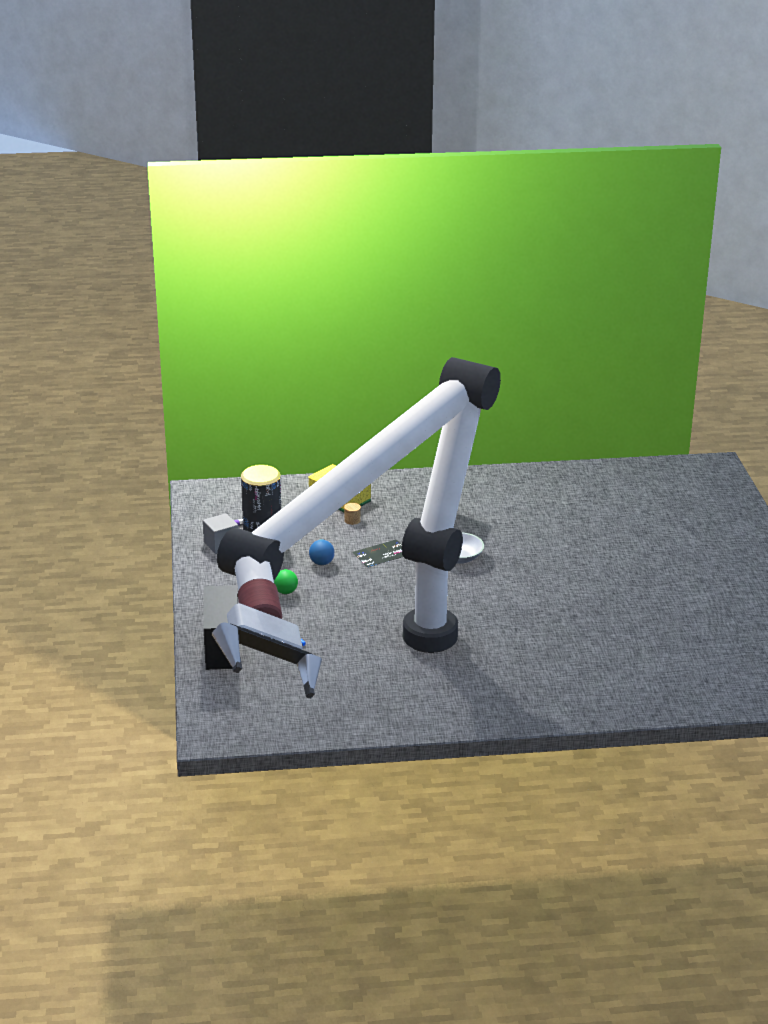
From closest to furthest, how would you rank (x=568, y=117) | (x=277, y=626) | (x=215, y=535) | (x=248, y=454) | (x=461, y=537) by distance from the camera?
(x=277, y=626)
(x=461, y=537)
(x=215, y=535)
(x=248, y=454)
(x=568, y=117)

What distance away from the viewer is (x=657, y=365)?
3524mm

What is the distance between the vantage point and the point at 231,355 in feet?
11.18

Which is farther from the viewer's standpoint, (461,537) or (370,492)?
(370,492)

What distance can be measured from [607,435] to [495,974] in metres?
1.09

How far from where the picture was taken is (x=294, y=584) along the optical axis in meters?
2.84

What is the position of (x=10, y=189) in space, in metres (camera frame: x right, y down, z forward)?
(-1.447, -1.249, 6.855)

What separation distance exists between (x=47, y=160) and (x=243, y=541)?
5034 millimetres

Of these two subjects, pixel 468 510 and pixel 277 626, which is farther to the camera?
pixel 468 510

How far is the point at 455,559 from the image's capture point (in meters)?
2.67

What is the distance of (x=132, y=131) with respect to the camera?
7.04 m

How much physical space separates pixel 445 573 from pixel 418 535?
0.08 m

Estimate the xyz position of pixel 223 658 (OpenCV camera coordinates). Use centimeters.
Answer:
(-24.2, 22.1, 266.9)

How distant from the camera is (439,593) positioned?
268.4 cm

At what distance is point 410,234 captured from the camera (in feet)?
10.90

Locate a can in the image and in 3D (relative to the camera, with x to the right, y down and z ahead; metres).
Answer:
(260, 495), at (-0.205, -0.027, 2.937)

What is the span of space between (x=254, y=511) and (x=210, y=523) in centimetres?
7.7

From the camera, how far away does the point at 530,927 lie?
3388 mm

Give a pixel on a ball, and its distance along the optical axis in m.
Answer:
(286, 582), 2.834 m
